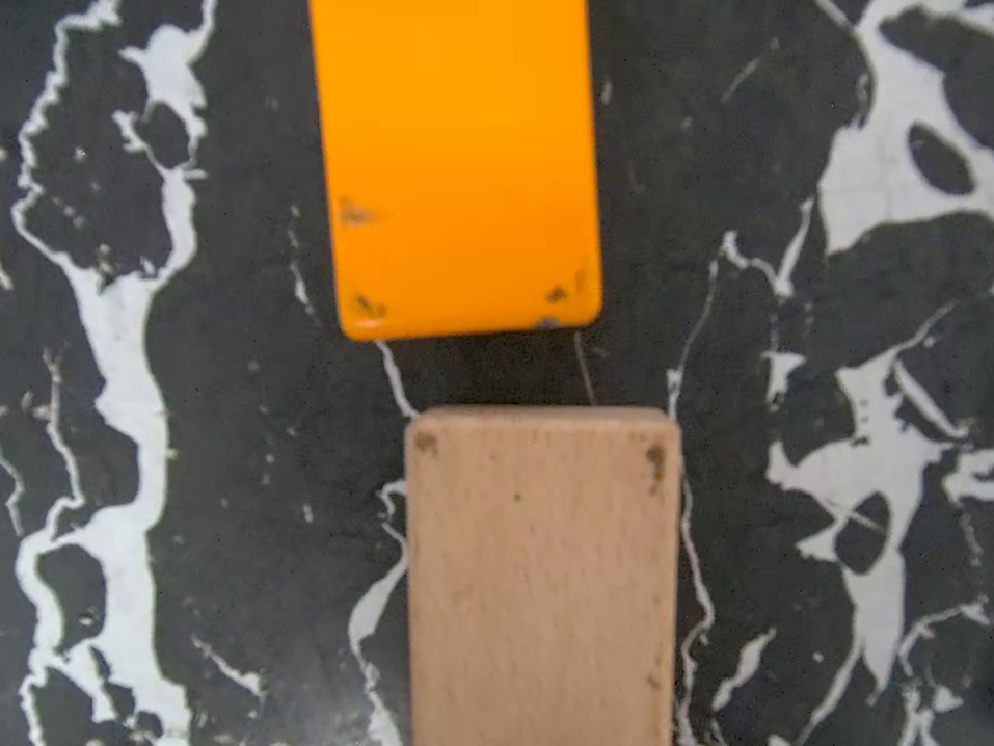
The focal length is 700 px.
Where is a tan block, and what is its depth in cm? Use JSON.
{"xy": [538, 624], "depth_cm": 7.0}
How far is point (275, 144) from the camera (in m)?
0.084
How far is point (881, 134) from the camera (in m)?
0.081
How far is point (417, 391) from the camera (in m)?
0.088
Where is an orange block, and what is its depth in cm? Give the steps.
Position in the image: (455, 64)
Edges: (316, 79), (590, 63)
Apparent size = sqrt((590 - 316)^2 + (79 - 63)^2) = 274 px
True size: about 2.7 cm
Depth = focal length * true size / apparent size = 700 * 2.7 / 274 = 6.9 cm
